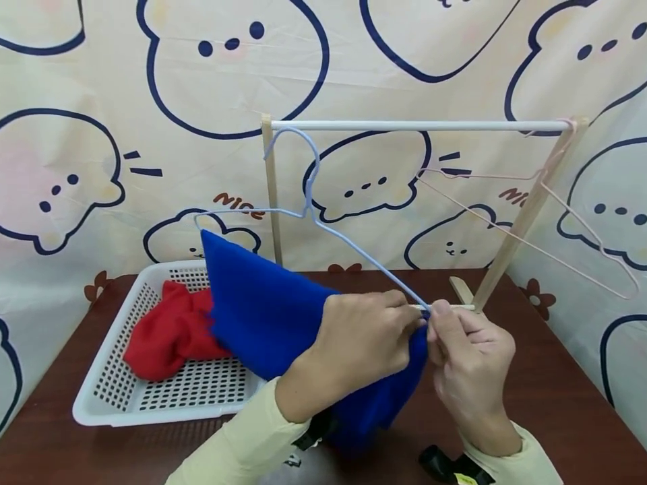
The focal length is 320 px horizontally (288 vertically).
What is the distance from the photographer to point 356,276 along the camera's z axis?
0.83 m

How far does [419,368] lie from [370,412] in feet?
0.25

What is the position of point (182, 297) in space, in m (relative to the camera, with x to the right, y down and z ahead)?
(-0.279, 0.121, 0.631)

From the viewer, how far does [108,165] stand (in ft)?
1.96

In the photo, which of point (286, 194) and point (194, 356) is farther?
point (286, 194)

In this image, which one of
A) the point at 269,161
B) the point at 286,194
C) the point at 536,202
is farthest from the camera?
the point at 286,194

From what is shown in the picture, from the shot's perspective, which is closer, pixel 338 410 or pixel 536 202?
pixel 338 410

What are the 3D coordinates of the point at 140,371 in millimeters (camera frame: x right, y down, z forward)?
(-309, 242, 535)

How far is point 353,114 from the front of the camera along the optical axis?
1.814ft

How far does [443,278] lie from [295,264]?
38.4cm

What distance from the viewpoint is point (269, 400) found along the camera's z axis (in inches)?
11.43

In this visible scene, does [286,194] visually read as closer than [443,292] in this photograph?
Yes

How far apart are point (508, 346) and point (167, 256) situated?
69.1 cm

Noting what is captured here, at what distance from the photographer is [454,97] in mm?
567

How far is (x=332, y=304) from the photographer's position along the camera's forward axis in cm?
31.3

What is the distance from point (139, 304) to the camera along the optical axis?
60.4 centimetres

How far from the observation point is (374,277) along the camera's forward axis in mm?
832

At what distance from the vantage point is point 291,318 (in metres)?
0.43

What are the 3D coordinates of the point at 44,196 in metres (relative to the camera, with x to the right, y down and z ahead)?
(-0.471, -0.087, 0.532)

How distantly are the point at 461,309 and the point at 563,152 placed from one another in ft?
1.14

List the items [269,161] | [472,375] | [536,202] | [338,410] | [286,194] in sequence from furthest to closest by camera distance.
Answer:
[286,194], [536,202], [269,161], [338,410], [472,375]

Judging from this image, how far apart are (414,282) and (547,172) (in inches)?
16.29

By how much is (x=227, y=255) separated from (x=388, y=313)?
0.26 meters
